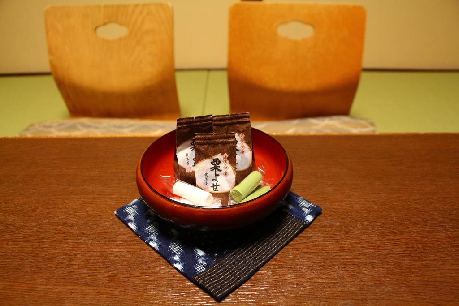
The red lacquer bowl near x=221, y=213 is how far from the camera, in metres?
Roughly 0.455m.
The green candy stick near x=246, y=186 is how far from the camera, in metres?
Roughly 0.498m.
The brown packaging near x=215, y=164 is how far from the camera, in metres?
Roughly 0.512m.
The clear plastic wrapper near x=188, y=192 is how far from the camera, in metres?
Roughly 0.502m.
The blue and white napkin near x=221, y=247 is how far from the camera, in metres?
Roughly 0.495m.
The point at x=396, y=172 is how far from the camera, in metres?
Roughly 0.610m.
